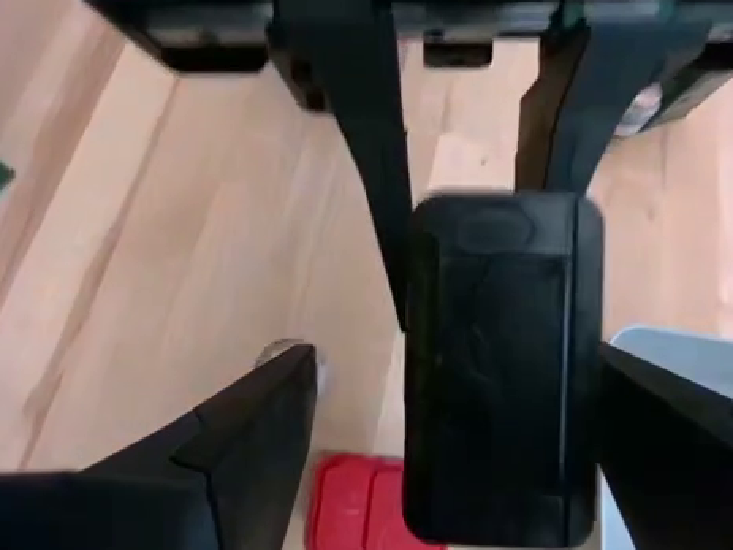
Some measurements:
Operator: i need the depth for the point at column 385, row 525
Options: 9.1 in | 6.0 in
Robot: 9.1 in
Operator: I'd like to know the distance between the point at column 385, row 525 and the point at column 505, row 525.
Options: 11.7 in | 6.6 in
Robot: 6.6 in
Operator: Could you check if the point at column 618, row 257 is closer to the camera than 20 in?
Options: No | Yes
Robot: Yes
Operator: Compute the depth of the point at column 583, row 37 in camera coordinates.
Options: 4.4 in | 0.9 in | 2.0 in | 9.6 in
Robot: 4.4 in
